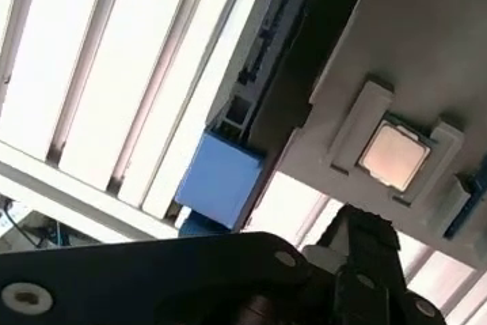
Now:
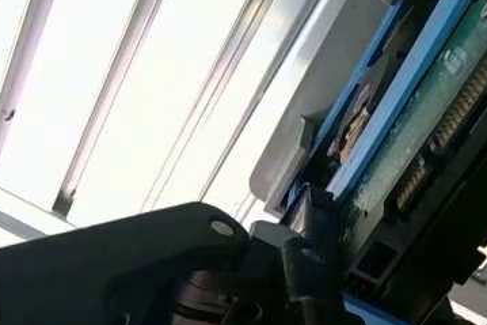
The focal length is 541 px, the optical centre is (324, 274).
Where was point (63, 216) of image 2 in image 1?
[55, 165]
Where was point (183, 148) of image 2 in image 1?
[150, 101]
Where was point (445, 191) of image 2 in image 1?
[277, 65]
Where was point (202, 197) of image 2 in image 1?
[168, 143]
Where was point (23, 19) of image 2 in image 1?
out of view
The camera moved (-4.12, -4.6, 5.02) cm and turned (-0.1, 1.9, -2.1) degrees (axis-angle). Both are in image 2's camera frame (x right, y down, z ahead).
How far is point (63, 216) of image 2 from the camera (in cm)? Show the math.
Match in image 1: (55, 165)
Lens distortion: small
With the camera's turn undone = (55, 165) rotated by (0.1, -1.9, 2.1) degrees = (36, 152)
Parallax in y = 152 - 216 = -64 px
Pixels from centre = 152 - 274 = -122 px
Depth = (focal length · move down - pixels from centre · move ahead) / parallax = (541 · (-4.6) - (-122) · 5.02) / (-64) = (-2488.6 - (-612.44)) / (-64) = -1876.16 / (-64) = 29.3 cm
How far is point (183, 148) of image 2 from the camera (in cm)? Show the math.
Match in image 1: (150, 101)
Lens distortion: small
With the camera's turn undone = (150, 101) rotated by (0.1, -1.9, 2.1) degrees = (136, 91)
Parallax in y = 91 - 148 = -57 px
Pixels from centre = 91 - 274 = -183 px
Depth = (focal length · move down - pixels from centre · move ahead) / parallax = (541 · (-4.6) - (-183) · 5.02) / (-57) = (-2488.6 - (-918.66)) / (-57) = -1569.94 / (-57) = 27.5 cm
